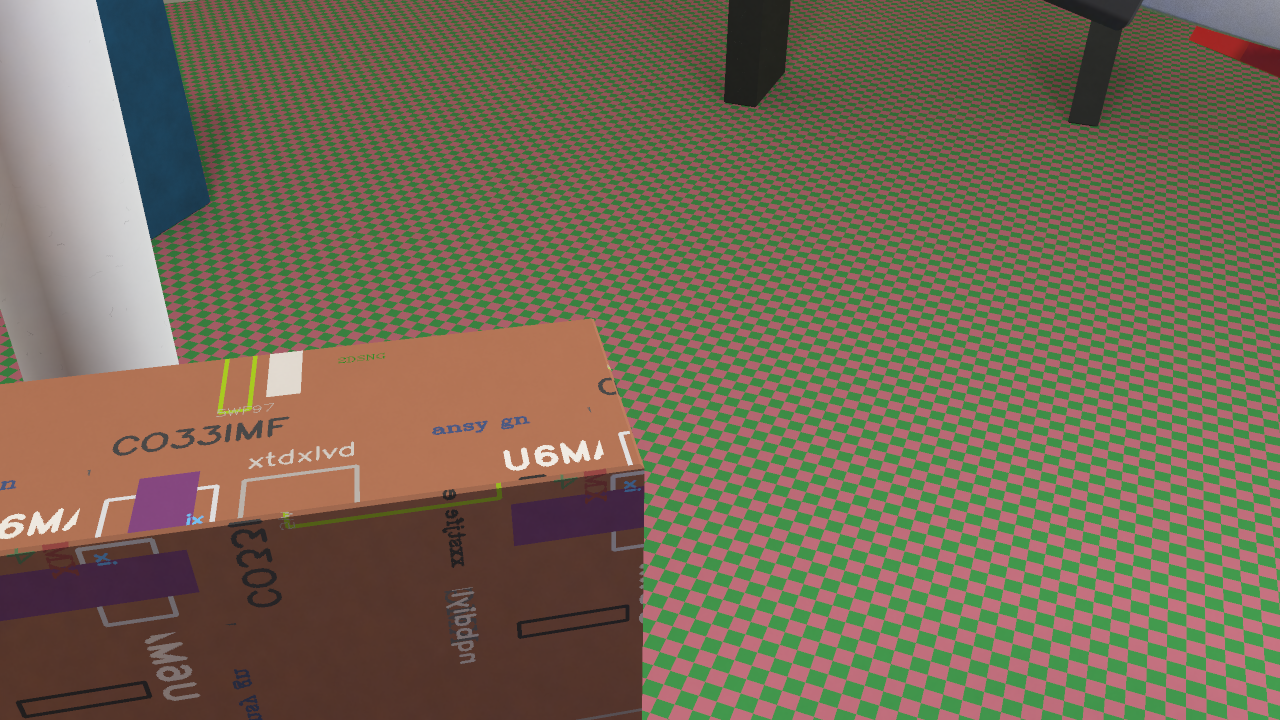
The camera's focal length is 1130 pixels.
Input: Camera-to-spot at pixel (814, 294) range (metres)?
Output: 2.02 meters
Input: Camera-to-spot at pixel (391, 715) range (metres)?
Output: 0.27 meters
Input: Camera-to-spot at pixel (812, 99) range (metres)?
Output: 2.79 meters
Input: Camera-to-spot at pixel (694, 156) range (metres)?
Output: 2.51 meters
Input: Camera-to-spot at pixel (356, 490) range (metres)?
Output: 0.24 meters
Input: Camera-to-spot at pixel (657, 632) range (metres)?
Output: 1.37 meters
